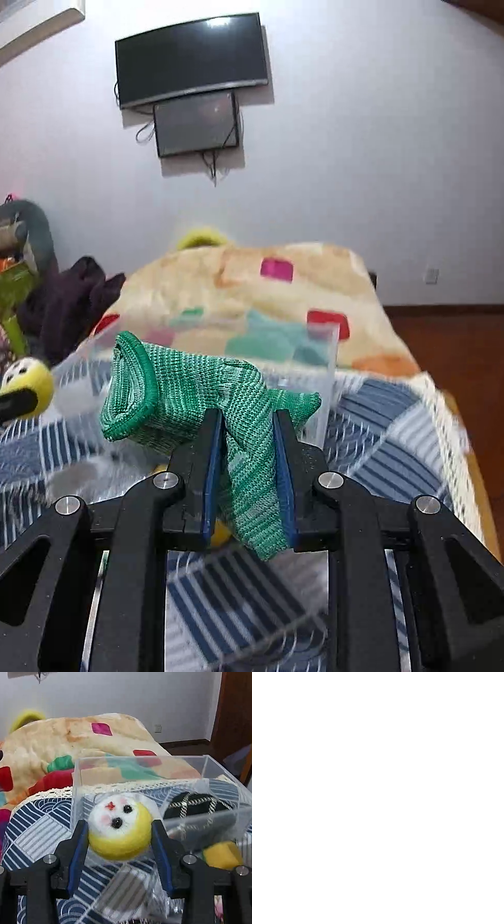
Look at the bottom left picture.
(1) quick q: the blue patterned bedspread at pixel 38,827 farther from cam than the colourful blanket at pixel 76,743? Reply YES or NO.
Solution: NO
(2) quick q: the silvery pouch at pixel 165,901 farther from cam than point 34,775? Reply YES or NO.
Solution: NO
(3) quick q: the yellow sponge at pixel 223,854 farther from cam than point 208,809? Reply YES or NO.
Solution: NO
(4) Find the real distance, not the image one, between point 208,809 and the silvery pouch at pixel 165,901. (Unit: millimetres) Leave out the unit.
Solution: 137
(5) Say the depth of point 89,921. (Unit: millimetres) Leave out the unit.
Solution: 154
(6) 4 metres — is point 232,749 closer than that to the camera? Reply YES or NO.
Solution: YES
